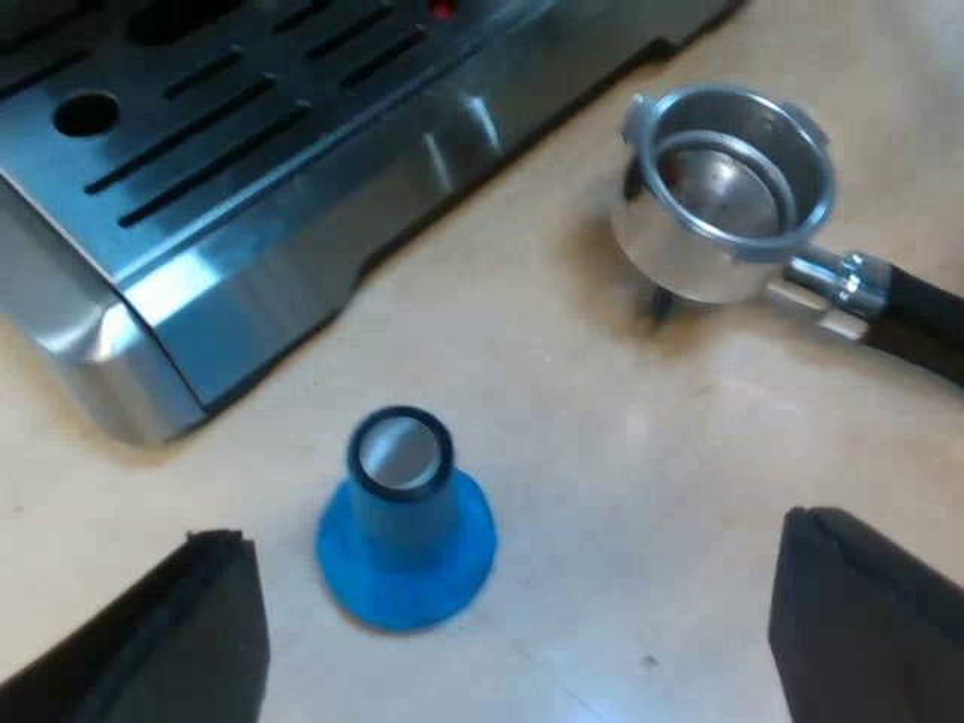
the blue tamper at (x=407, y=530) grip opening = 48 millimeters.
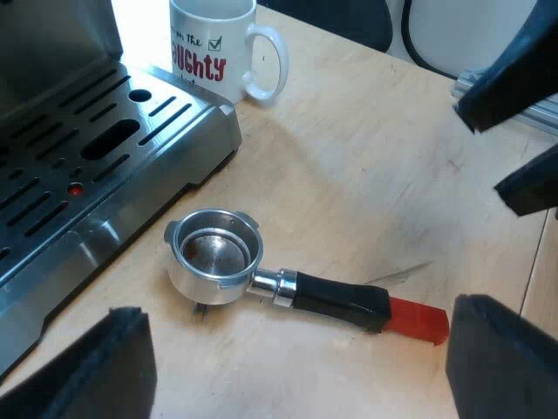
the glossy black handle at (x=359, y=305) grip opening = 24 millimeters.
